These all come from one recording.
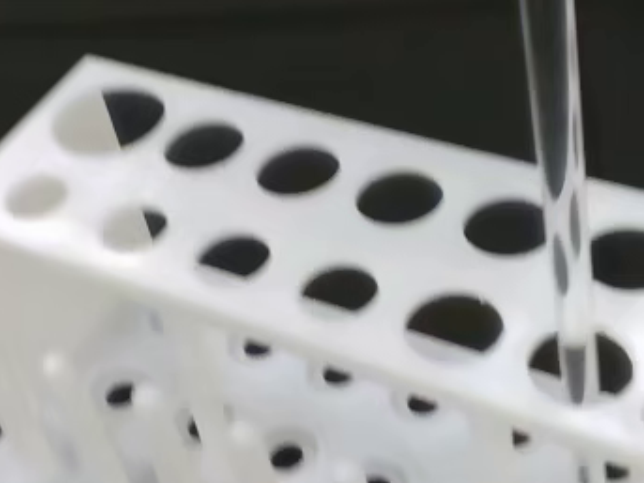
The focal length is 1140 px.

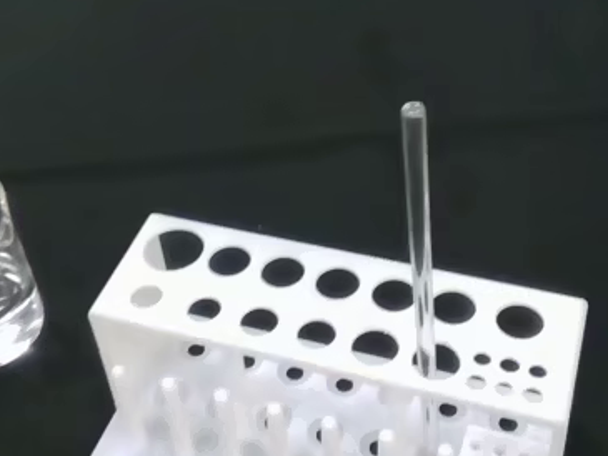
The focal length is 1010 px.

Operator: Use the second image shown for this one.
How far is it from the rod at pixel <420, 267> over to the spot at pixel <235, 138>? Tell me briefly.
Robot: Close to 0.343m.
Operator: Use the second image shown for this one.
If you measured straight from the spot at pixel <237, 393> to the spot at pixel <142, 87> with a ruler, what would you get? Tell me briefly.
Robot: Estimated: 0.332m.
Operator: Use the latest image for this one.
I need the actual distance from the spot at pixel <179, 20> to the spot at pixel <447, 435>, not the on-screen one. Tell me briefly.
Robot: That's roughly 0.447m.
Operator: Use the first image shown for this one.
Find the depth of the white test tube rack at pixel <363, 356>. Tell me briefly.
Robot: 0.245m, roughly.
